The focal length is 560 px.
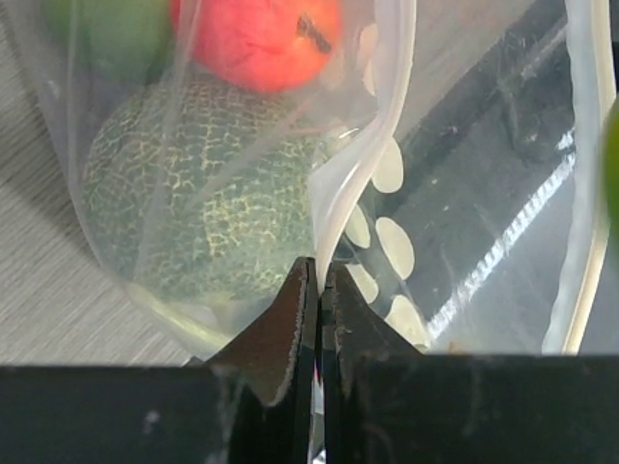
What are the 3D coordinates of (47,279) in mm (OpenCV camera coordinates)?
(-143, 25, 313)

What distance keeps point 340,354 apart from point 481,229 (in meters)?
0.465

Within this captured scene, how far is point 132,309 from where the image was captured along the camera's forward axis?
1.126ft

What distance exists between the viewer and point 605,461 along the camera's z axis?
31mm

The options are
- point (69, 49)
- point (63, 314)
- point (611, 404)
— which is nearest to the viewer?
point (611, 404)

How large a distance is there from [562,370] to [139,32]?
0.308 metres

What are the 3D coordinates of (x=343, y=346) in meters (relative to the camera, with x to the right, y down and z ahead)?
(0.005, 0.018, 0.089)

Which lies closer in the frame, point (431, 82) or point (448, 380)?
point (448, 380)

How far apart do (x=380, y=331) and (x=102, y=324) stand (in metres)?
0.277

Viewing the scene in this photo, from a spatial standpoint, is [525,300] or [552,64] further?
[525,300]

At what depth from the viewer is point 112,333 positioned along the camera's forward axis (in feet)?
1.117

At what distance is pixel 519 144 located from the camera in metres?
0.516

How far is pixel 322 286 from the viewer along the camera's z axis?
12.5 cm

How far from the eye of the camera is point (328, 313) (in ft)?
0.350

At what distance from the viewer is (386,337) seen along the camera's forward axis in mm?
93

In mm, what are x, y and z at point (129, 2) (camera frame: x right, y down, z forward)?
(-96, -123, 296)

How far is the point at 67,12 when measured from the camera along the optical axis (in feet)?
0.935

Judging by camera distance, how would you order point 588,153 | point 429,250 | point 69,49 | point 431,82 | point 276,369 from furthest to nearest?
point 588,153 > point 429,250 > point 431,82 > point 69,49 > point 276,369

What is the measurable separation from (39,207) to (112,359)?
0.101 m

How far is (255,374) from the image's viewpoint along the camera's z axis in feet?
0.255

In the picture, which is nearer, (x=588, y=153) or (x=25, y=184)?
(x=25, y=184)

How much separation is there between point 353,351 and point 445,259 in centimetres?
43.6
